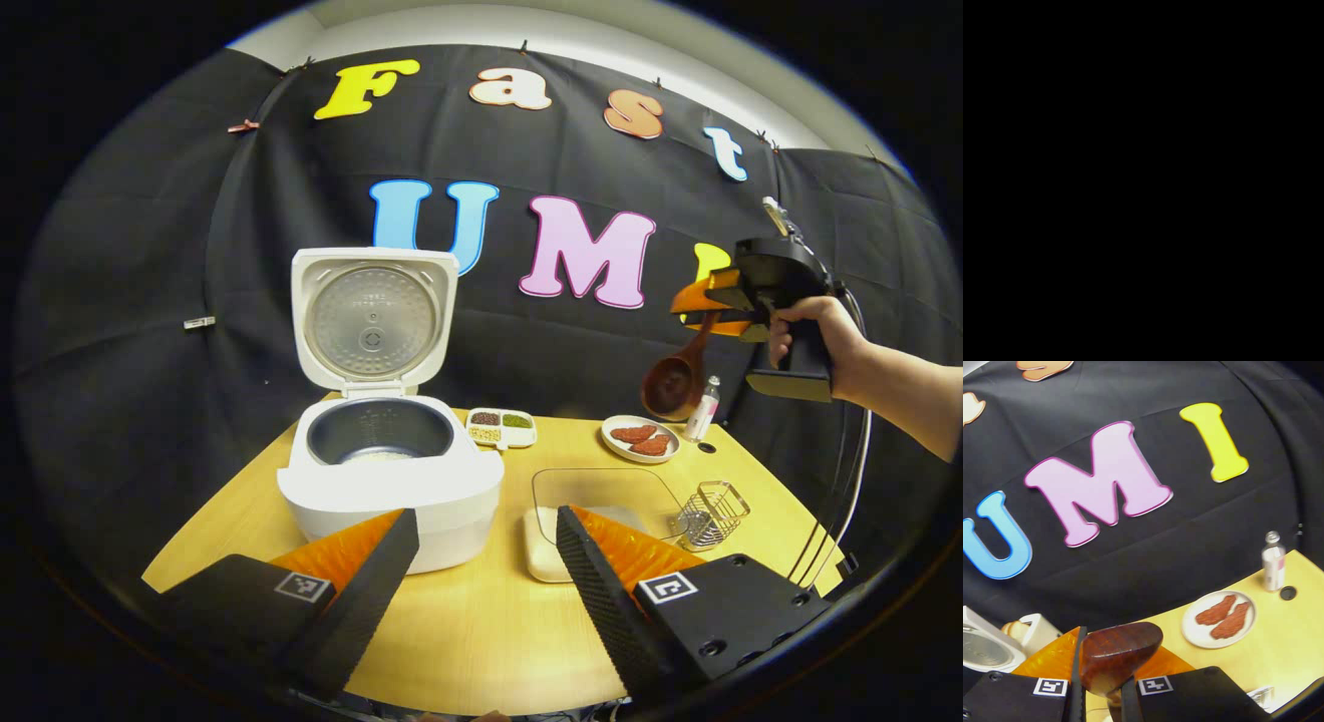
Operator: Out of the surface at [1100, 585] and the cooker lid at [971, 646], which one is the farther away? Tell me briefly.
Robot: I think the surface at [1100, 585].
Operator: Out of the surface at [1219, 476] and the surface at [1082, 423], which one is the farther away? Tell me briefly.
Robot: I think the surface at [1219, 476].
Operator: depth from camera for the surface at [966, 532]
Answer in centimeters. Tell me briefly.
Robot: 46.9 cm, roughly.
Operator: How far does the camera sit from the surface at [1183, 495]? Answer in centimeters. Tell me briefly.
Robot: 55.6 cm.
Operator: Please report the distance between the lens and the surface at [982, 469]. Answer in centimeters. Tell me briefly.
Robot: The surface at [982, 469] sits about 41.8 cm away.
